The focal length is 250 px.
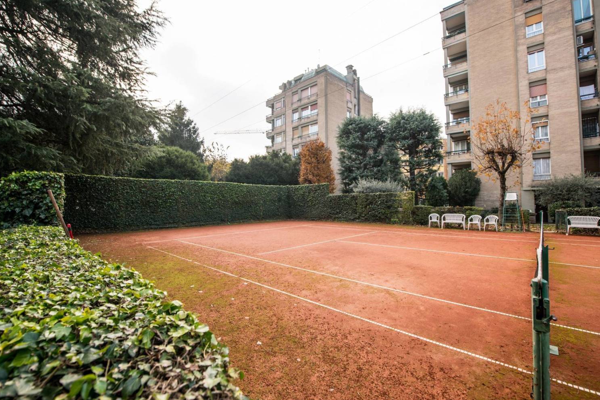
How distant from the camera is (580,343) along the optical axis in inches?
117

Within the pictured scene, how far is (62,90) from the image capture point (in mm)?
8779

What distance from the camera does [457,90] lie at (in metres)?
25.1

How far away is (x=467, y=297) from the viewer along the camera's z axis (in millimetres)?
4277

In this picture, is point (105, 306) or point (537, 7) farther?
point (537, 7)

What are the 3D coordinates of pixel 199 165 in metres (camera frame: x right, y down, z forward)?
(-9.07, -3.12, 23.02)

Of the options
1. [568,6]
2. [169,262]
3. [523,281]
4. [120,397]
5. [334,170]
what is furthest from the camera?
[334,170]

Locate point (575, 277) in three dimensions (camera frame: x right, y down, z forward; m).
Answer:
(5.72, 1.61, 5.33)

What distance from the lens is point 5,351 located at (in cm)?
100

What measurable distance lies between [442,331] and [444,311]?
2.15 feet

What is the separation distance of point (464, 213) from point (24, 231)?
17.8 m

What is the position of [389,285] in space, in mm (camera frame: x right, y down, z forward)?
(1686, 1616, 4837)

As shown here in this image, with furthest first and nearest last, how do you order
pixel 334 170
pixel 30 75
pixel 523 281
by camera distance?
pixel 334 170 > pixel 30 75 > pixel 523 281

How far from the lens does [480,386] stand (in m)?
2.31

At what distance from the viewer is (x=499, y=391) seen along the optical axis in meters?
2.25

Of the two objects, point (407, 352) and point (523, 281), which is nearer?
point (407, 352)

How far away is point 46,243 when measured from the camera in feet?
13.4

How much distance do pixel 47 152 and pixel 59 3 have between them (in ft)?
17.6

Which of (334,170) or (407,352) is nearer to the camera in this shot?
(407,352)

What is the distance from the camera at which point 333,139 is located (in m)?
34.2

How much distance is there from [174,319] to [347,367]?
6.29ft

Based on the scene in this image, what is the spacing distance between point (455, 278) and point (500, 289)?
75 cm

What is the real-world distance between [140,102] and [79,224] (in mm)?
6572
